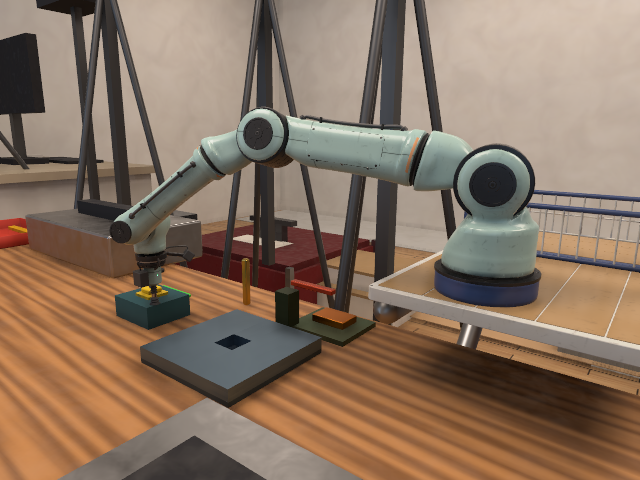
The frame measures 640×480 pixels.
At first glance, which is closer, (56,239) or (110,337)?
(110,337)

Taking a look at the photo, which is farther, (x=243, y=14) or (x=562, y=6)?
(x=243, y=14)

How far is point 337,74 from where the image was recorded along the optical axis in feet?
21.555

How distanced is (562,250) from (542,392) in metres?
0.349

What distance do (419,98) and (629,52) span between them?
2.224 m

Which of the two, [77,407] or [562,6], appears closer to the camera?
[77,407]

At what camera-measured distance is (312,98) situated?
6.904m

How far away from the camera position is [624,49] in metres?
4.540

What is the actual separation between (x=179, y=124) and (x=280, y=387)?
18.464 ft

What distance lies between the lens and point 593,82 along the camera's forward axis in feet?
15.554

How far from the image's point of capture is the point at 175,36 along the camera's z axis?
5700 millimetres

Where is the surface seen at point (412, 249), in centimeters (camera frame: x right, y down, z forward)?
(101.8, 10.5, 511.8)

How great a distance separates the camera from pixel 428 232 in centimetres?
594.6

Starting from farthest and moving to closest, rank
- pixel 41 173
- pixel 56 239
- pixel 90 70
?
pixel 41 173 → pixel 90 70 → pixel 56 239

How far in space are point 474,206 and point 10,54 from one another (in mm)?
3650

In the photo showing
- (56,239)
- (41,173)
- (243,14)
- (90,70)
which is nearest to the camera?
(56,239)

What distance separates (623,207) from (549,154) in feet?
2.989

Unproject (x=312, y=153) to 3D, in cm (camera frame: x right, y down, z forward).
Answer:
(-1.3, -15.4, 83.0)

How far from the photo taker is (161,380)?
2.862 ft

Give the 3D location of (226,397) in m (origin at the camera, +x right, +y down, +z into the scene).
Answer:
(-0.158, 0.266, 0.784)

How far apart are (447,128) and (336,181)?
1.834 meters

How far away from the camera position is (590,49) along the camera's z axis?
4.708 metres

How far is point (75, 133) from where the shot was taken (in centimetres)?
492.6
